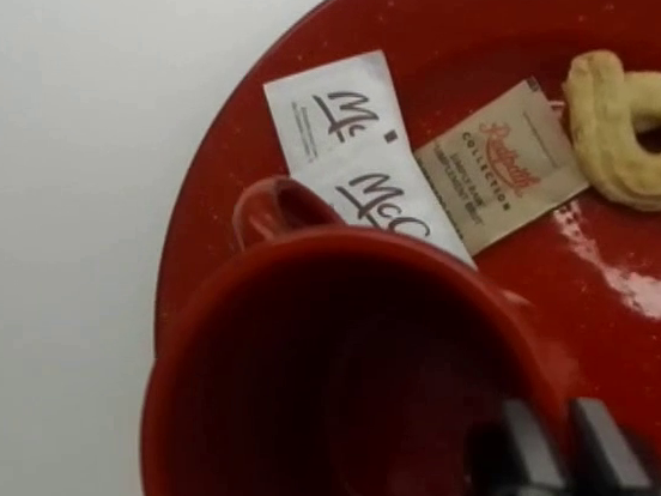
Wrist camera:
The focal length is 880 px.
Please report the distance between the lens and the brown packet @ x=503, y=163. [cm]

29.4 centimetres

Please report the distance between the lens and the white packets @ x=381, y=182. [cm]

29.3 centimetres

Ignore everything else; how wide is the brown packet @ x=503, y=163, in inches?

1.8 inches

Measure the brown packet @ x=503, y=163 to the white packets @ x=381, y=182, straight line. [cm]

4.1 centimetres

